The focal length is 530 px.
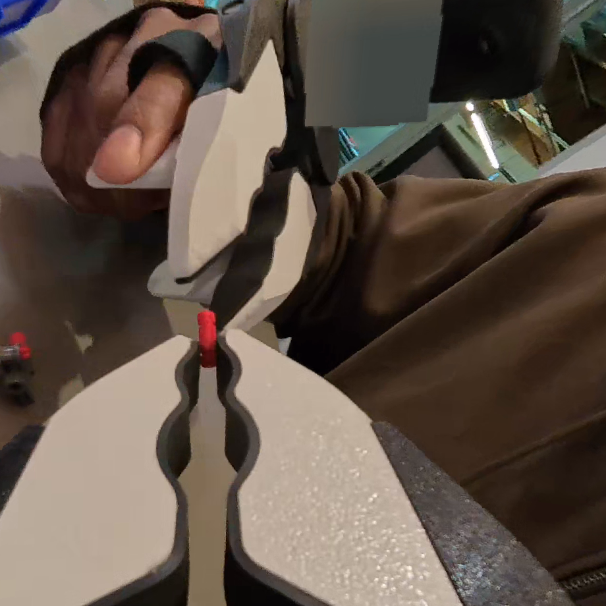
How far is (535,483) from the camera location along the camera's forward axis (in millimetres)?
295

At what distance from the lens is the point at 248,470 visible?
8.2 centimetres

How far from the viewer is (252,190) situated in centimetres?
16.0

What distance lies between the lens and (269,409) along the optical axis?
0.321ft

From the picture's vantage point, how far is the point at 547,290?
0.360 m

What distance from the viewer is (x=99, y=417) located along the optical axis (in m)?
0.090

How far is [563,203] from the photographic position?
38.3 centimetres

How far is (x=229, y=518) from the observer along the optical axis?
0.241 feet

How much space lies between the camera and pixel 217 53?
18.1 cm

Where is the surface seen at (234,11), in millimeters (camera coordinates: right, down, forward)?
(-24, -86, 176)
